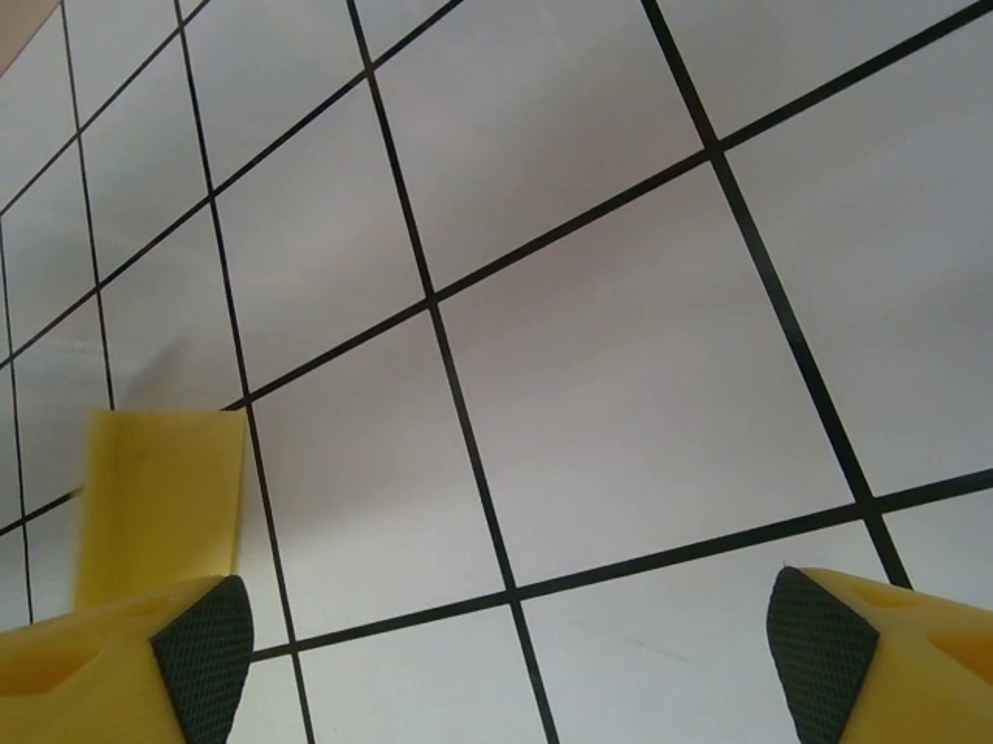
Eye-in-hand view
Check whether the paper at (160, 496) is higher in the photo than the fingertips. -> Yes.
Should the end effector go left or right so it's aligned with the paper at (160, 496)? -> I'm going with left.
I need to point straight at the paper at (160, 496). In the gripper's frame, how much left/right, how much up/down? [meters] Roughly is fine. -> The gripper should go 0.16 meters left and 0.10 meters down.
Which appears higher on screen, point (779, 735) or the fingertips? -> In the picture, the fingertips appear higher than point (779, 735).
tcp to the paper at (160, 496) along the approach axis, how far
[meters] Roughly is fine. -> Around 0.16 meters forward.
